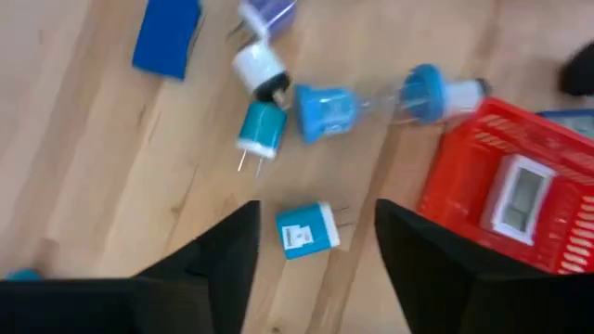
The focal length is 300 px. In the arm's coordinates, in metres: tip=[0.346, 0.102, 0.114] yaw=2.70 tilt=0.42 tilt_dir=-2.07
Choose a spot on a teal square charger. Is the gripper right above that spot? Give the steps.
Teal square charger: at (306, 230)
Spot straight below the gripper: (305, 197)
Offset right in the image ≈ 0.000 m
Offset up in the image ≈ -0.020 m
Image right, in the arm's axes = (cos(yaw), sin(yaw)) = (cos(2.70), sin(2.70)) = (-0.904, 0.427)
Image up, in the arm's axes = (-sin(yaw), cos(yaw)) = (-0.427, -0.904)
Move = offset right · image right + offset up · image up = 0.000 · (-0.904, 0.427) + (-0.020) · (-0.427, -0.904) = (0.009, 0.018) m
Goal = tip + move = (0.346, 0.102) + (0.009, 0.018) = (0.355, 0.120) m
Distance to move = √(0.009² + 0.018²) = 0.02012 m
Lined up (within 0.02 m)? 0.02012 ≥ 0.02, so no
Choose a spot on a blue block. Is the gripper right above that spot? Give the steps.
Blue block: at (167, 37)
Spot straight below the gripper: (305, 197)
Offset right in the image ≈ -0.100 m
Offset up in the image ≈ 0.116 m
Image right, in the arm's axes = (cos(yaw), sin(yaw)) = (cos(2.70), sin(2.70)) = (-0.904, 0.427)
Image up, in the arm's axes = (-sin(yaw), cos(yaw)) = (-0.427, -0.904)
Move = offset right · image right + offset up · image up = -0.100 · (-0.904, 0.427) + 0.116 · (-0.427, -0.904) = (0.041, -0.148) m
Goal = tip + move = (0.346, 0.102) + (0.041, -0.148) = (0.387, -0.046) m
Distance to move = √(0.041² + (-0.148)²) = 0.154 m
Lined up (within 0.02 m)? 0.154 ≥ 0.02, so no
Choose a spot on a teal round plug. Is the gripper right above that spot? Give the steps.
Teal round plug: at (260, 130)
Spot straight below the gripper: (305, 197)
Offset right in the image ≈ -0.032 m
Offset up in the image ≈ 0.048 m
Image right, in the arm's axes = (cos(yaw), sin(yaw)) = (cos(2.70), sin(2.70)) = (-0.904, 0.427)
Image up, in the arm's axes = (-sin(yaw), cos(yaw)) = (-0.427, -0.904)
Move = offset right · image right + offset up · image up = -0.032 · (-0.904, 0.427) + 0.048 · (-0.427, -0.904) = (0.008, -0.057) m
Goal = tip + move = (0.346, 0.102) + (0.008, -0.057) = (0.354, 0.045) m
Distance to move = √(0.008² + (-0.057)²) = 0.058 m
Lined up (within 0.02 m)? 0.058 ≥ 0.02, so no
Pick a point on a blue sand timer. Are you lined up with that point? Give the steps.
Blue sand timer: at (372, 102)
Spot straight below the gripper: (305, 197)
Offset right in the image ≈ 0.054 m
Offset up in the image ≈ 0.077 m
Image right, in the arm's axes = (cos(yaw), sin(yaw)) = (cos(2.70), sin(2.70)) = (-0.904, 0.427)
Image up, in the arm's axes = (-sin(yaw), cos(yaw)) = (-0.427, -0.904)
Move = offset right · image right + offset up · image up = 0.054 · (-0.904, 0.427) + 0.077 · (-0.427, -0.904) = (-0.082, -0.047) m
Goal = tip + move = (0.346, 0.102) + (-0.082, -0.047) = (0.264, 0.055) m
Distance to move = √((-0.082)² + (-0.047)²) = 0.095 m
Lined up (within 0.02 m)? 0.095 ≥ 0.02, so no
